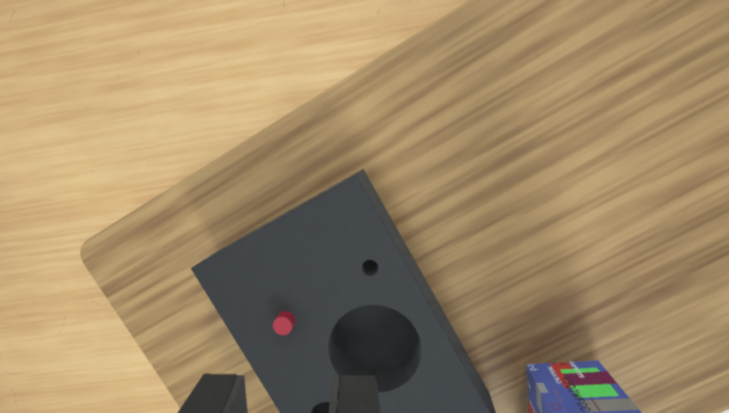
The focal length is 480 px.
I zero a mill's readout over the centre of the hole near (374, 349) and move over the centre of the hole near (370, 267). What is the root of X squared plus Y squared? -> 3.5 cm.
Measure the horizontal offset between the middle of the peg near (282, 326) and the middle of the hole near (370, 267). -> 4.2 cm.
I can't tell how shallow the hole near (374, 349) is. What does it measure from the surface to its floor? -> 2.0 cm.
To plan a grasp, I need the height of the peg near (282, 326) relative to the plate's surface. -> 0.6 cm.
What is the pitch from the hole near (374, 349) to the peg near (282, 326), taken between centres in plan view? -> 3.9 cm.
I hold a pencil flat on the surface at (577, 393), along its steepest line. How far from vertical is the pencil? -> 0 degrees.
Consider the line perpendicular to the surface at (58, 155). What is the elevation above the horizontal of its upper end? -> 90 degrees.
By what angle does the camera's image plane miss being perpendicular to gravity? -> 10 degrees.
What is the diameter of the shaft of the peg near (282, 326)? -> 0.8 cm.
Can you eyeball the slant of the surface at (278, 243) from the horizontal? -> 0 degrees.
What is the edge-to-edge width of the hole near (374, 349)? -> 3.9 cm.
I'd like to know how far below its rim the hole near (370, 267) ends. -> 1.0 cm.
